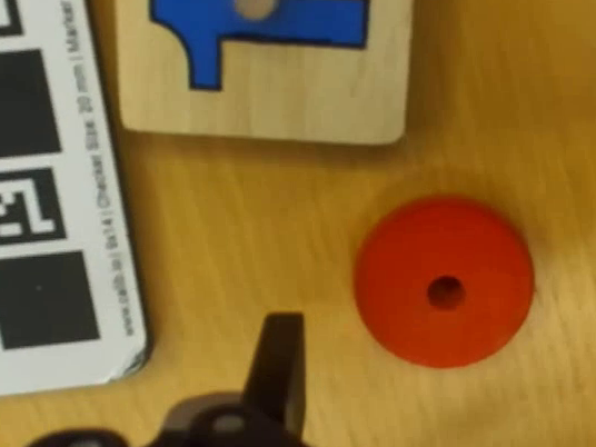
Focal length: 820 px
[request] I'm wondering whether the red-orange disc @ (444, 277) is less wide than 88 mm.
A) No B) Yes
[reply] B
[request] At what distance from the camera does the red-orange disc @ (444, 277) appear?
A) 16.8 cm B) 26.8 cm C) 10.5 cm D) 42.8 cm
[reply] A
